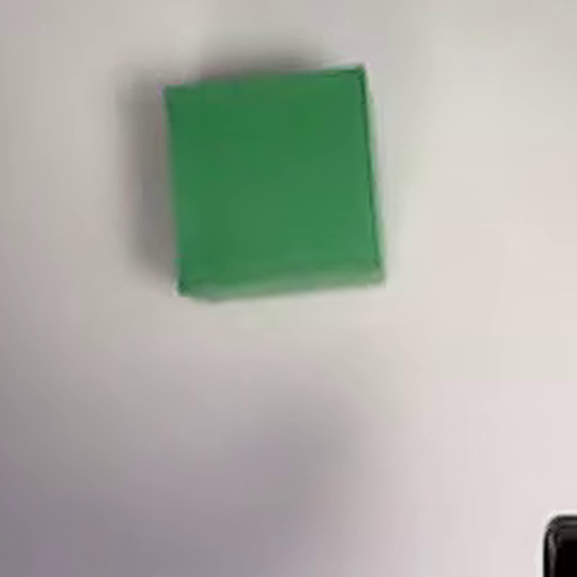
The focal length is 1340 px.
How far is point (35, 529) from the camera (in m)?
0.156
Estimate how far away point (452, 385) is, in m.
0.160
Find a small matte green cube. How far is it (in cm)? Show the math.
Location: (269, 150)
Edges: (171, 192), (373, 175)
Size in pixels = sqrt((373 - 171)**2 + (192 - 175)**2) = 203 px
True size ~ 2.2 cm
Distance from the camera = focal length * true size / size in pixels = 1340 * 2.2 / 203 = 14.5 cm
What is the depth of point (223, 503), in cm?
15.7
